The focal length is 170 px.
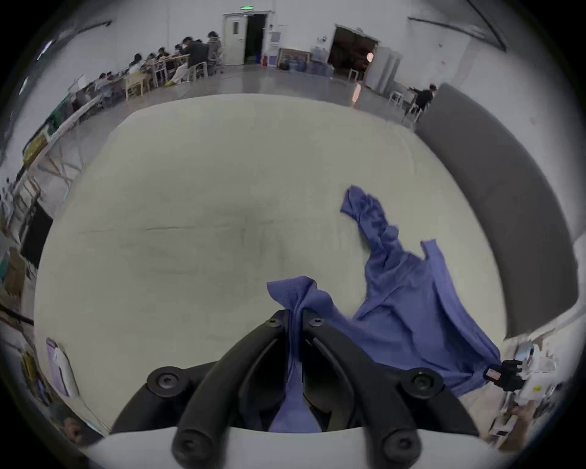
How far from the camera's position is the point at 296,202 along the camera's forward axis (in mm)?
389

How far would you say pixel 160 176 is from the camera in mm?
367

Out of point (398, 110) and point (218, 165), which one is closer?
point (218, 165)

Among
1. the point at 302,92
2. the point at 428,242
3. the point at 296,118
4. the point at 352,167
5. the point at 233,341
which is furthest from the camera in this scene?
the point at 302,92

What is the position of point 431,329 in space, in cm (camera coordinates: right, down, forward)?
(32.0, 21.8, 27.9)

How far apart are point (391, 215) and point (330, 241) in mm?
215

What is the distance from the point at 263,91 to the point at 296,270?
3.19 meters

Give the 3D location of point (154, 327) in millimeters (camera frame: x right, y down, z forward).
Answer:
(-242, 162, 211)

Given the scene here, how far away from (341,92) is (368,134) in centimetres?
383.6

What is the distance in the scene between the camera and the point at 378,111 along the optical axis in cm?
282.2

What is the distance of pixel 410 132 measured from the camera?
93.0 centimetres

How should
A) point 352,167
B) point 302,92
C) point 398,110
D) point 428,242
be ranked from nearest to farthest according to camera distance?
point 428,242
point 352,167
point 302,92
point 398,110

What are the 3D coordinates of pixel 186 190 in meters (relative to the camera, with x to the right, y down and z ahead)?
(-0.254, -0.105, 0.357)

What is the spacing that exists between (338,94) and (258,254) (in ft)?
13.68

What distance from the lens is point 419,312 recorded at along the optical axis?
29.4cm

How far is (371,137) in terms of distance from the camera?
0.66m

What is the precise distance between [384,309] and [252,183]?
0.40 metres

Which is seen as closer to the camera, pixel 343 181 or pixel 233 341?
pixel 233 341

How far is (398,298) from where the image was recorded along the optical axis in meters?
0.30

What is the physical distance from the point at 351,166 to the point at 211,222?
1.420ft

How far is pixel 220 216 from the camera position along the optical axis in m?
0.34

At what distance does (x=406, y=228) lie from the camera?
16.39 inches

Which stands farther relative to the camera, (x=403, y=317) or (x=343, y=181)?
(x=343, y=181)
